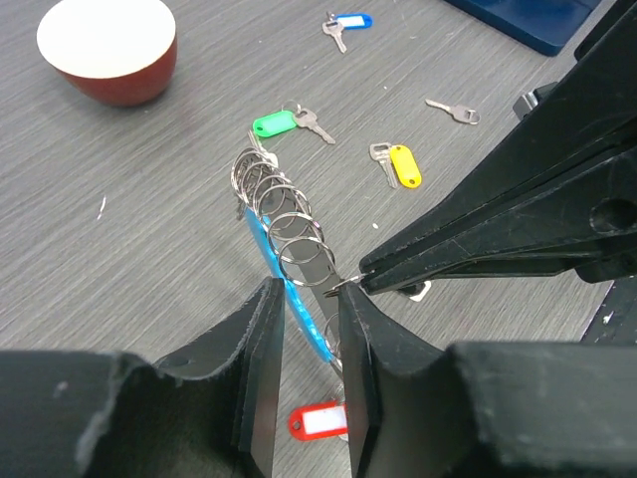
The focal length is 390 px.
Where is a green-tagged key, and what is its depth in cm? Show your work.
Location: (280, 121)
Edge pixels: (253, 131), (293, 117)
Apparent size = √((293 - 253)² + (131 - 117)²) = 42 px
Real size ≈ 4.3 cm
Depth = focal length · real size / apparent size = 390 · 4.3 / 42 = 39.9 cm
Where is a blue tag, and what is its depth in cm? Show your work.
Location: (350, 20)
Edge pixels: (340, 22), (373, 20)
Apparent size = √((373 - 340)² + (22 - 20)²) = 33 px
Real size ≈ 4.2 cm
Depth = focal length · real size / apparent size = 390 · 4.2 / 33 = 49.6 cm
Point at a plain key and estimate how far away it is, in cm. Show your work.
Location: (465, 115)
Edge pixels: (430, 106), (479, 118)
Apparent size = √((479 - 430)² + (118 - 106)²) = 50 px
Real size ≈ 5.4 cm
Depth = focal length · real size / apparent size = 390 · 5.4 / 50 = 42.1 cm
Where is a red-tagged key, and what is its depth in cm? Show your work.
Location: (319, 420)
Edge pixels: (314, 404), (320, 438)
Apparent size = √((320 - 314)² + (438 - 404)²) = 35 px
Real size ≈ 2.3 cm
Depth = focal length · real size / apparent size = 390 · 2.3 / 35 = 25.6 cm
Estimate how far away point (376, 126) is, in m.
0.399
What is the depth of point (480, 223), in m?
0.116
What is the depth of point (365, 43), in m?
0.454
